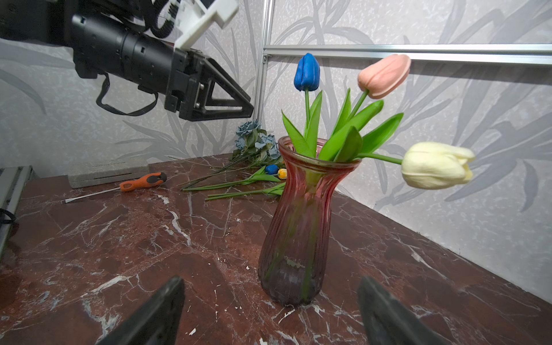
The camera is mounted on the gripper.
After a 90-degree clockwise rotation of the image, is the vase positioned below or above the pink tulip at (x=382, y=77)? above
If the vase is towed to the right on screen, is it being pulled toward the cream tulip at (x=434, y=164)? yes
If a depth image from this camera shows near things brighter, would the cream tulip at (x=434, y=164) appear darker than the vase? no
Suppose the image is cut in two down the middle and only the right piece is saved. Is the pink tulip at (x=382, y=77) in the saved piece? yes
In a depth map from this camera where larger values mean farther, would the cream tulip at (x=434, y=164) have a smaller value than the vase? yes
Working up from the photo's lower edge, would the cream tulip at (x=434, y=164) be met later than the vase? yes
